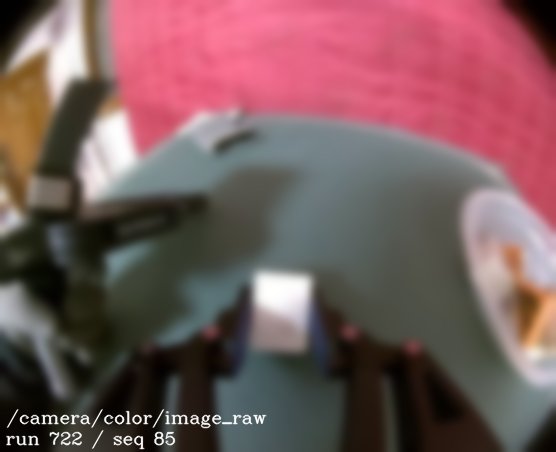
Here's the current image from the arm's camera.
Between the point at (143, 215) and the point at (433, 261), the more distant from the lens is the point at (433, 261).
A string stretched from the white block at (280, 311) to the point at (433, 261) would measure 14 centimetres.
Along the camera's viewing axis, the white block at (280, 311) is 10 centimetres out.
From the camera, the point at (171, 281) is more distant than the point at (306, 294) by 5 centimetres.
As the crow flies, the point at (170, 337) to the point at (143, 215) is 9 centimetres.
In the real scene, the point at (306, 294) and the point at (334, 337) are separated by 3 centimetres, point to point.
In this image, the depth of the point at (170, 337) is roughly 12 centimetres.
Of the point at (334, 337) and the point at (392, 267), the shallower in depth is the point at (334, 337).
